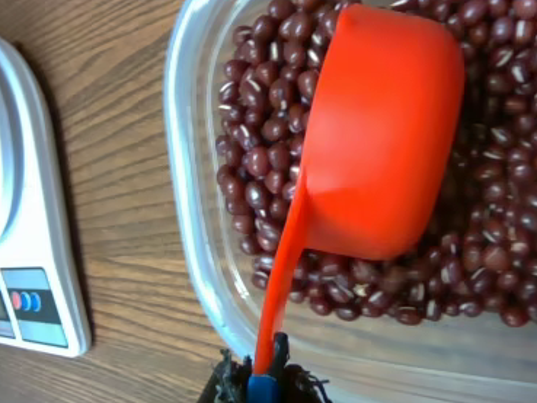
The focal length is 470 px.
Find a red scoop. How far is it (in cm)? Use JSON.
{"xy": [392, 76], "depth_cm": 10.2}
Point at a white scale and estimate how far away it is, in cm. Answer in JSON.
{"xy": [10, 237], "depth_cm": 30.9}
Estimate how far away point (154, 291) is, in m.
0.264
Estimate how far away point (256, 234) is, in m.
0.133
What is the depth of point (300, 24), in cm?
12.1
